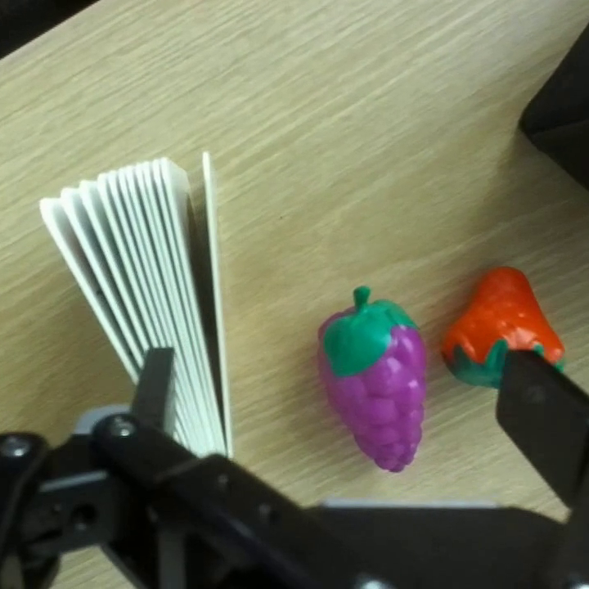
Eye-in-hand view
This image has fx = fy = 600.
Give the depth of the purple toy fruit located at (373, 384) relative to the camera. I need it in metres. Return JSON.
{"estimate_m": 0.228}
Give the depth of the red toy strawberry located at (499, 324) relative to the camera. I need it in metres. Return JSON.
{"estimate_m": 0.235}
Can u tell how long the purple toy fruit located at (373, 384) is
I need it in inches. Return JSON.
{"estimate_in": 2.7}
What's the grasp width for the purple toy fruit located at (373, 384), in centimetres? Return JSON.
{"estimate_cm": 3.9}
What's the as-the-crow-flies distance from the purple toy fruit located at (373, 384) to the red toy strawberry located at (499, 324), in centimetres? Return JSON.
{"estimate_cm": 5.6}
